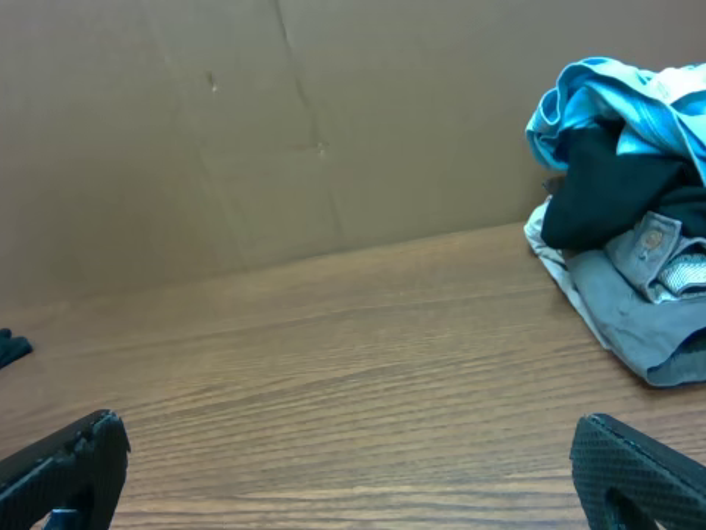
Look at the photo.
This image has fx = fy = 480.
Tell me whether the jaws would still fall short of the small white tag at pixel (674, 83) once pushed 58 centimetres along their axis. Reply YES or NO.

NO

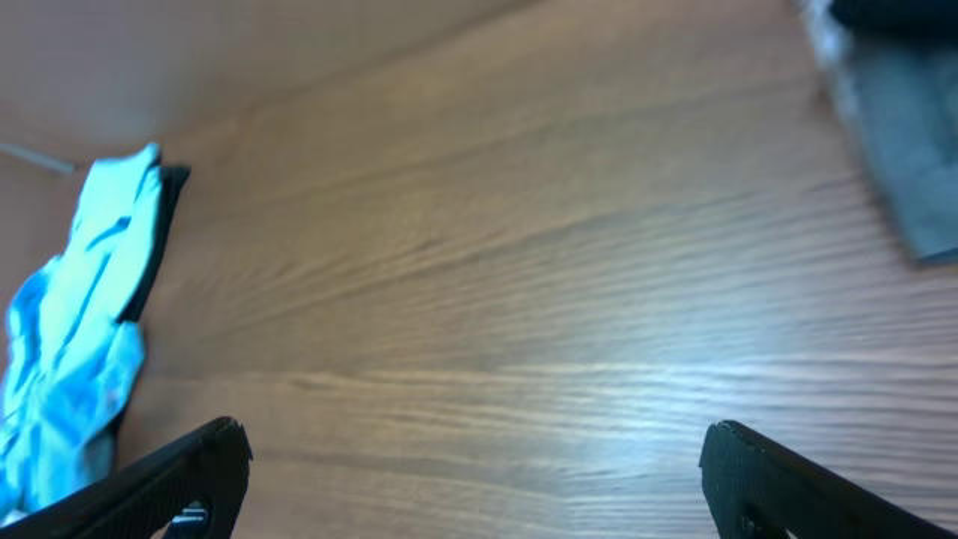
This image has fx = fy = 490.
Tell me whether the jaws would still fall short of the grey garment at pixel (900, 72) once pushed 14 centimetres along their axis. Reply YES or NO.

YES

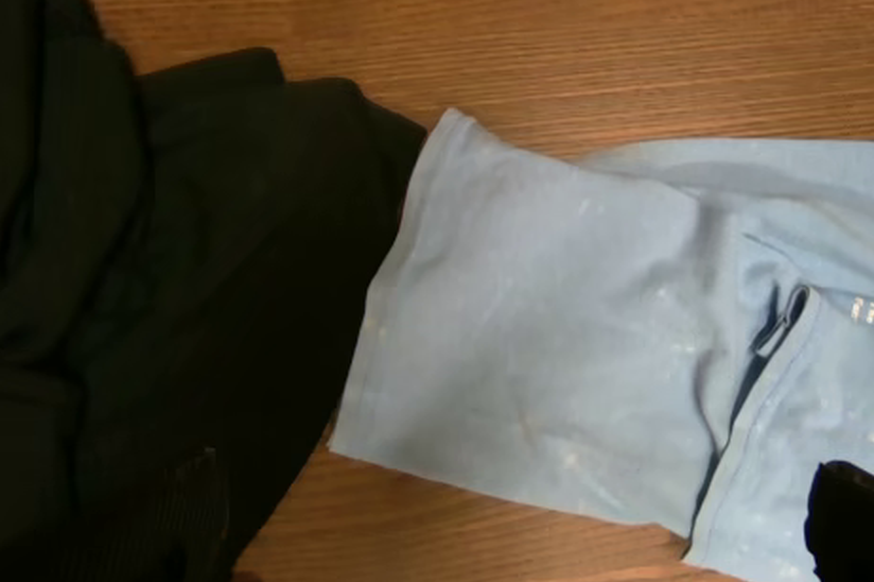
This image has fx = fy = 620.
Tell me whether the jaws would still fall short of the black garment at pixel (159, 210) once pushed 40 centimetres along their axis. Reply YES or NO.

NO

